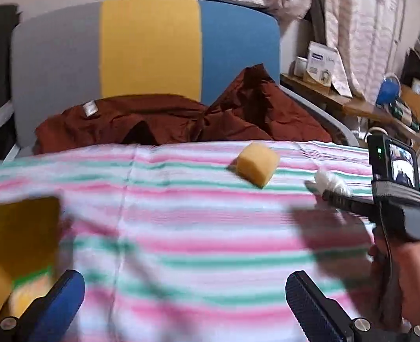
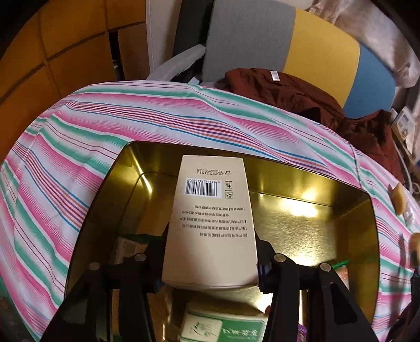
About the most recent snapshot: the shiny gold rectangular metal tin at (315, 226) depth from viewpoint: 15.1 cm
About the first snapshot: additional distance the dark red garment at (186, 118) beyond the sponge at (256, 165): 51.3 cm
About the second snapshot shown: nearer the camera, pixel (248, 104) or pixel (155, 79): Pixel (248, 104)
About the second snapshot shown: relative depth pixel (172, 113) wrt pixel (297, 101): -27.3 cm
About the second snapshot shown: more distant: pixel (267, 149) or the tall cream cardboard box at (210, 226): Pixel (267, 149)
